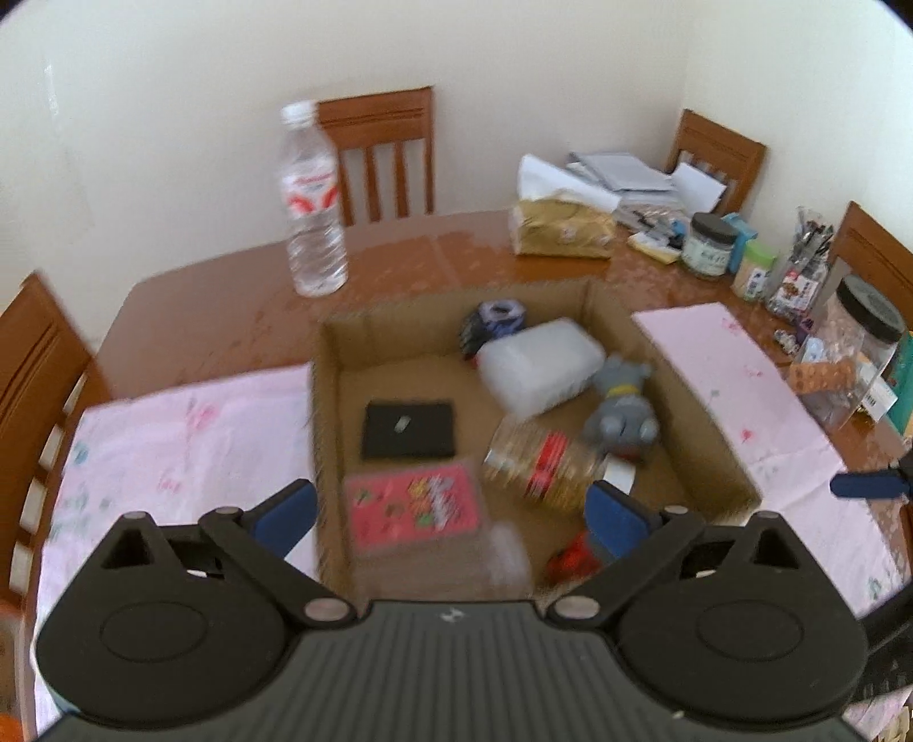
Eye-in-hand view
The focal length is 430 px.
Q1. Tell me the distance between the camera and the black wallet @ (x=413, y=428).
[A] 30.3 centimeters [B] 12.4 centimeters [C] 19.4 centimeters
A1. [A] 30.3 centimeters

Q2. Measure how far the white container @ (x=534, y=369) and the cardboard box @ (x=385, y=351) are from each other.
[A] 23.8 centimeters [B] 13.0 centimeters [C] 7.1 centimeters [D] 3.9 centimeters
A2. [B] 13.0 centimeters

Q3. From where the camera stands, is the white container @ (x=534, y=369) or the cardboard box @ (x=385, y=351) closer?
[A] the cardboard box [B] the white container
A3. [B] the white container

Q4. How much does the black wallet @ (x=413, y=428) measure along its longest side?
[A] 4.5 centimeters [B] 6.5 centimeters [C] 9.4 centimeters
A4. [B] 6.5 centimeters

